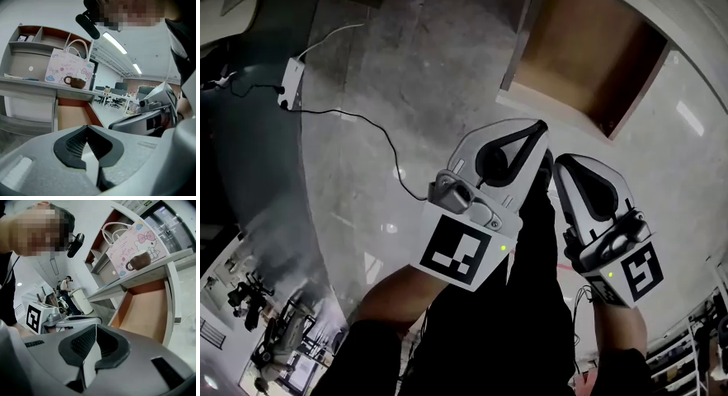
How much deeper does pixel [101, 89] sit in the image than the brown mug near [75, 82]? -> approximately 306.6 cm
Quick one: the open drawer near [71, 116] nearer the lens than the pink-printed gift bag near [69, 69]? -> yes
Tell me: pixel [77, 140] or pixel [60, 112], which is nearer the camera? -> pixel [77, 140]
Which has the larger distance to the camera, pixel [115, 90] or pixel [107, 107]? -> pixel [107, 107]
camera to pixel [102, 83] longer than camera to pixel [78, 139]? -> yes
